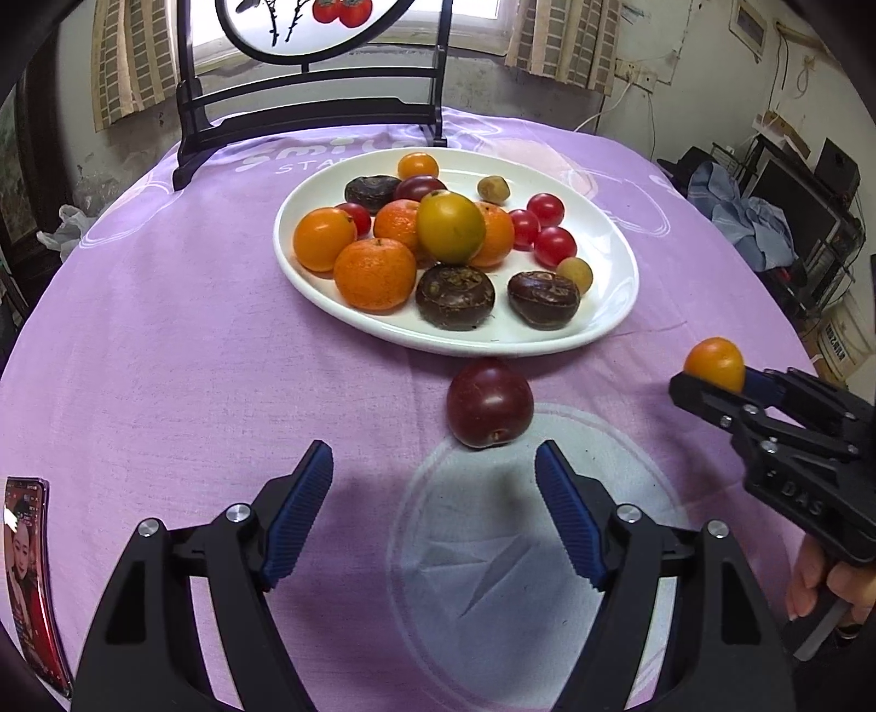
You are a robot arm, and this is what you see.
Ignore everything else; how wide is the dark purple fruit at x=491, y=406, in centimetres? 3.7 centimetres.
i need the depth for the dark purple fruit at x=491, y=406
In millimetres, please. 133 millimetres.
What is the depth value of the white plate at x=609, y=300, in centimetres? 19.5 centimetres.
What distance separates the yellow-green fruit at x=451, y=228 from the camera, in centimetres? 16.3 centimetres.
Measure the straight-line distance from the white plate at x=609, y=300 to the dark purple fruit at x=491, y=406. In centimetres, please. 12.4 centimetres.
